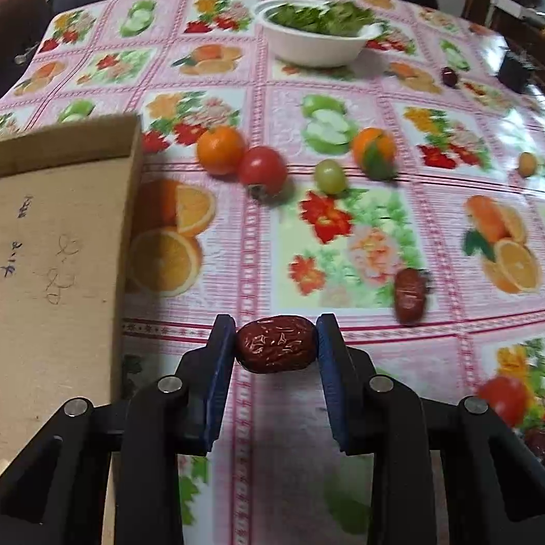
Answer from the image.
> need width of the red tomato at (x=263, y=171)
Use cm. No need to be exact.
3 cm
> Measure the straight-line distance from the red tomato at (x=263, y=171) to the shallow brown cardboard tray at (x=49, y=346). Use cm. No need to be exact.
16 cm
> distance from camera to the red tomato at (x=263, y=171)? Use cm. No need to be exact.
19 cm
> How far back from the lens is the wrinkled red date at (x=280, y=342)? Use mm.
113 mm
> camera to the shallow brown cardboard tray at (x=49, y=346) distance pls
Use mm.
134 mm
